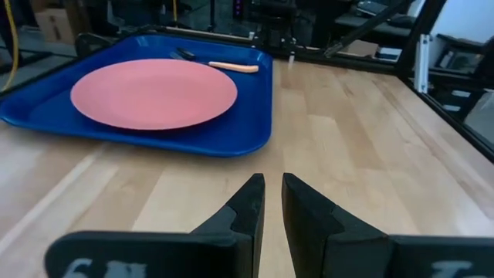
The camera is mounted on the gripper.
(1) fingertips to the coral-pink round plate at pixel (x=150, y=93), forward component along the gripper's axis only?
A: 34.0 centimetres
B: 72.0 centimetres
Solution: A
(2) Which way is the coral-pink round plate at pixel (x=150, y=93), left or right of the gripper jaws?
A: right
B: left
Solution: B
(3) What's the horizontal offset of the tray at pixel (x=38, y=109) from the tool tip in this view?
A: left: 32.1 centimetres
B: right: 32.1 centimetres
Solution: A
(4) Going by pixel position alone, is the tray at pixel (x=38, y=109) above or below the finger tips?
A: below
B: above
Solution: B
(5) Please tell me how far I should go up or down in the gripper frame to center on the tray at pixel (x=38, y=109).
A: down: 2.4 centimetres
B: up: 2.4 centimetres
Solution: A
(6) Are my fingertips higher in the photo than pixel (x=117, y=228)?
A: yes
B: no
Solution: A
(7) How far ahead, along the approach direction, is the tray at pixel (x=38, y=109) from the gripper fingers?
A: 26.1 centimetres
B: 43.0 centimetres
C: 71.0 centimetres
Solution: A
